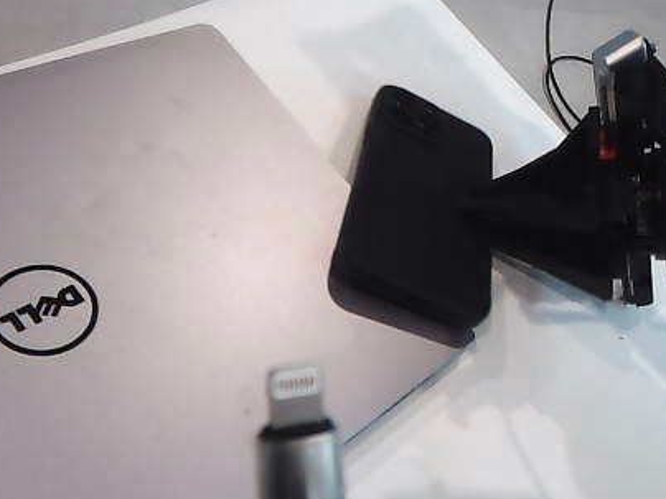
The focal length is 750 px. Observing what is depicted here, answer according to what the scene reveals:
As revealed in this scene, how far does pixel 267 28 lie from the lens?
467 millimetres

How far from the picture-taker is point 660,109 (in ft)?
1.10

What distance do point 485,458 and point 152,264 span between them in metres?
0.18

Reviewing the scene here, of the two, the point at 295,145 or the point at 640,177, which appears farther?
the point at 295,145

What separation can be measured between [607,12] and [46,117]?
197.6cm

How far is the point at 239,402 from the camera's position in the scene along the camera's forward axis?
1.007 feet

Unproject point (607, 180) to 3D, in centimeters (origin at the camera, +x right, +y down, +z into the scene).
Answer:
(12.7, -3.2, 34.0)

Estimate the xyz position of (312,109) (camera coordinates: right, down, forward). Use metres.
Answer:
(-0.012, -0.082, 0.442)

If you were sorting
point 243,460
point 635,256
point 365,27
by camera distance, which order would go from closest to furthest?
point 243,460 < point 635,256 < point 365,27

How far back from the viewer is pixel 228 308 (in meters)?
0.33

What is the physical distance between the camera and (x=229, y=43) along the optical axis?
420 mm

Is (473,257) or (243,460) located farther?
(473,257)

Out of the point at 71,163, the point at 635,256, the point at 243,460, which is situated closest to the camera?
the point at 243,460

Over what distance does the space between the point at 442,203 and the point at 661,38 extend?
1.94 meters

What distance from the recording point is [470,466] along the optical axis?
0.35 meters

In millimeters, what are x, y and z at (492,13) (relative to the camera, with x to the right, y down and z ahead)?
(387, -573, 1822)

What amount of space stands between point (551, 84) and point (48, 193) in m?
1.60

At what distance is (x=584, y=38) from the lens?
190.7cm

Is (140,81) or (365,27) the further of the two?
(365,27)

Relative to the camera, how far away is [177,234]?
13.44 inches

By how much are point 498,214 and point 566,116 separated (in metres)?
1.43

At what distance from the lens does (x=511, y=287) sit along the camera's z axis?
41.8cm

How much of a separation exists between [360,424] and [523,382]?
0.11 meters
